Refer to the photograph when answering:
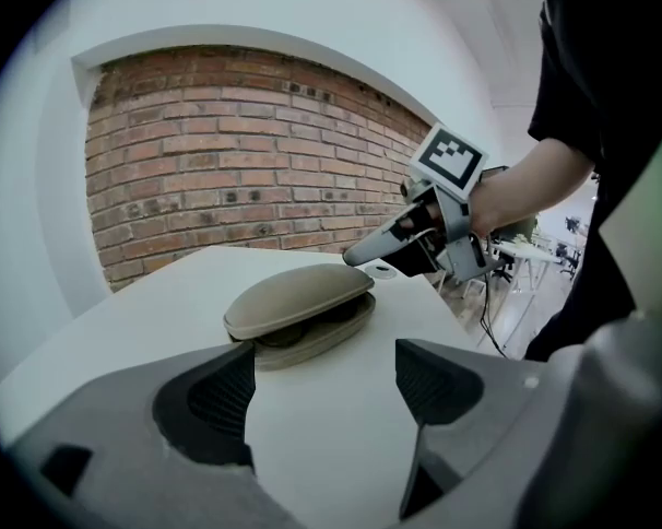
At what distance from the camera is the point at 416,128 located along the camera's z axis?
2.601ft

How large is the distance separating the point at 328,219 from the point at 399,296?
51.2cm

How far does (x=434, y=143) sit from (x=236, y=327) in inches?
9.68

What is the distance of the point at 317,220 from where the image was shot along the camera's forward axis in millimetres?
658

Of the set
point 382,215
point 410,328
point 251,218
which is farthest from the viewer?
point 382,215

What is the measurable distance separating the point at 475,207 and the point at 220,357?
0.229m

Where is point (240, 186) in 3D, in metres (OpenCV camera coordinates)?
(-0.291, -0.254, 0.465)

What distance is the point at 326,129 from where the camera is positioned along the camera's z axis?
1.774ft

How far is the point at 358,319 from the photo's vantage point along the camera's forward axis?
0.173 meters

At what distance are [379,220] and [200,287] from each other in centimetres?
83.0

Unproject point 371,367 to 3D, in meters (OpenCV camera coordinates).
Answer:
(0.038, 0.096, 0.136)

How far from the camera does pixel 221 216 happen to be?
0.463m

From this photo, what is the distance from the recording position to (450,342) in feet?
0.513

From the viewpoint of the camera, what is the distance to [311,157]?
0.557 metres

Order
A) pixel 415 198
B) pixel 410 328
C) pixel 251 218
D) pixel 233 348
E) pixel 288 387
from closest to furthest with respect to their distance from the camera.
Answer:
pixel 233 348, pixel 288 387, pixel 415 198, pixel 410 328, pixel 251 218

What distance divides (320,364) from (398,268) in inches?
6.34

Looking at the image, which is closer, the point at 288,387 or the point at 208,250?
the point at 288,387

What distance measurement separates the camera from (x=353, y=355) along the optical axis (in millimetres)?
150

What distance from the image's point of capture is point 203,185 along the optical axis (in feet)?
1.317

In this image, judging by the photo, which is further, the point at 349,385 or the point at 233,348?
the point at 349,385

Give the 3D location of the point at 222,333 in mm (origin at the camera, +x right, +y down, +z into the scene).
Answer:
(-125, 81, 162)

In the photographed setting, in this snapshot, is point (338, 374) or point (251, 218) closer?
point (338, 374)

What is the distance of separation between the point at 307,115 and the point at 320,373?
0.744 meters
